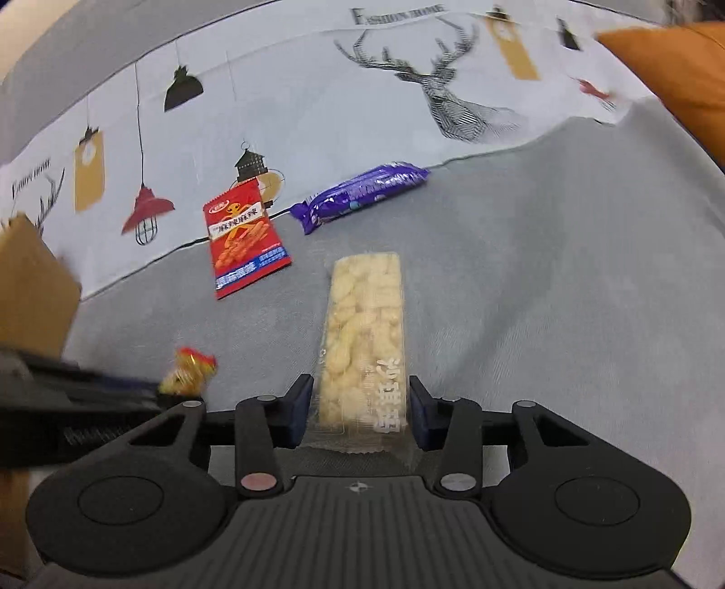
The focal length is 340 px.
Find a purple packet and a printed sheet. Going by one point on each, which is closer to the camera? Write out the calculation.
Purple packet: at (362, 188), depth ≈ 26.2 cm
Printed sheet: at (317, 104), depth ≈ 32.0 cm
Comparison: 26.2 < 32.0
Closer: purple packet
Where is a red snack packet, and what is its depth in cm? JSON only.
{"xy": [243, 242], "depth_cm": 26.3}
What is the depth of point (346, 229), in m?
0.258
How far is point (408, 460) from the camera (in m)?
0.123
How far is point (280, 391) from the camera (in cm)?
17.5
